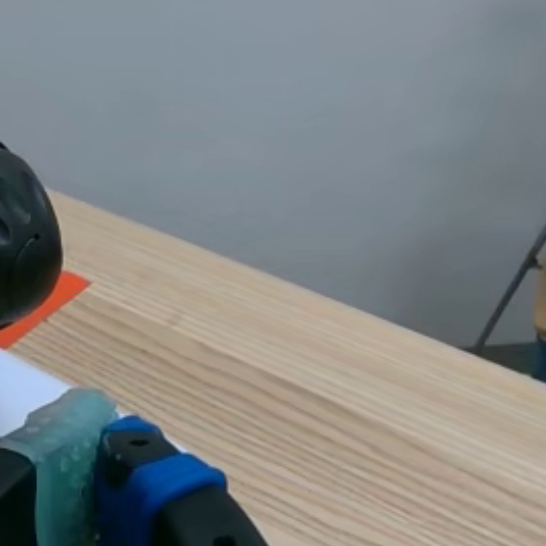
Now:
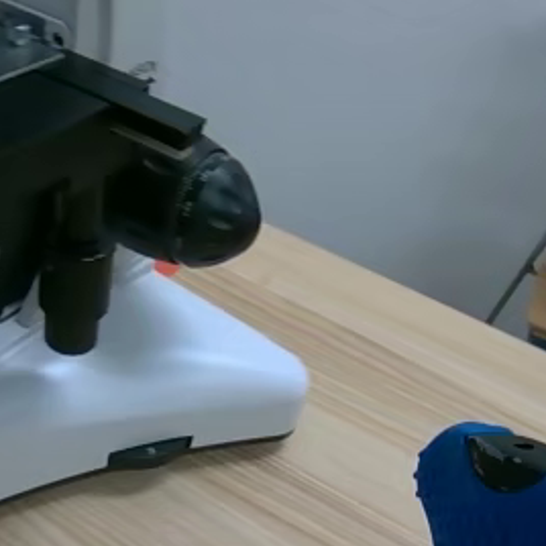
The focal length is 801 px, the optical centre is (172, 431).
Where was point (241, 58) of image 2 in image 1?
[194, 54]
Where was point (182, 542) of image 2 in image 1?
out of view
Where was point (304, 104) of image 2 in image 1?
[268, 100]
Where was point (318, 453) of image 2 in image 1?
out of view
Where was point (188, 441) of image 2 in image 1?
out of view
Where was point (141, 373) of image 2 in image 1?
out of view
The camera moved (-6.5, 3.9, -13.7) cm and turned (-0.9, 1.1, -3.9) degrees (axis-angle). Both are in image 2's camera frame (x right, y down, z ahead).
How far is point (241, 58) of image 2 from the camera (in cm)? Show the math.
Same point in image 1: (194, 54)
Lens distortion: small
Corrected for the turn = (194, 54) rotated by (0.9, -1.1, 3.9) degrees = (205, 41)
Shift in x = 205 - 241 = -36 px
Pixels from centre = 205 - 172 = 33 px
Depth = (focal length * move right - pixels from centre * move ahead) / shift = (801 * (-6.5) - 33 * (-13.7)) / (-36) = (-5206.5 - (-452.1)) / (-36) = -4754.4 / (-36) = 132.1 cm
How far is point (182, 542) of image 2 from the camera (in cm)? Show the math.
Same point in image 1: out of view, so can't triangulate
Depth by eye: about 36.6 cm
